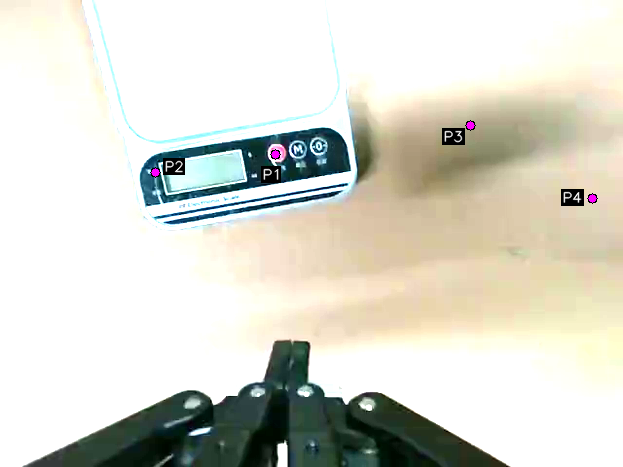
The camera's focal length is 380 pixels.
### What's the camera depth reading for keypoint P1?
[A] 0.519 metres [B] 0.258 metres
B

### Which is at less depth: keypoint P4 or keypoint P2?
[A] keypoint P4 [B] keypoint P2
B

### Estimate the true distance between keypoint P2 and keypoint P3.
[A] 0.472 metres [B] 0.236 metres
B

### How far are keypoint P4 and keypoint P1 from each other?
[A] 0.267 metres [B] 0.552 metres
A

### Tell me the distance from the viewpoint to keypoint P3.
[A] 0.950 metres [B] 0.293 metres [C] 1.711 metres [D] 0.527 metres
B

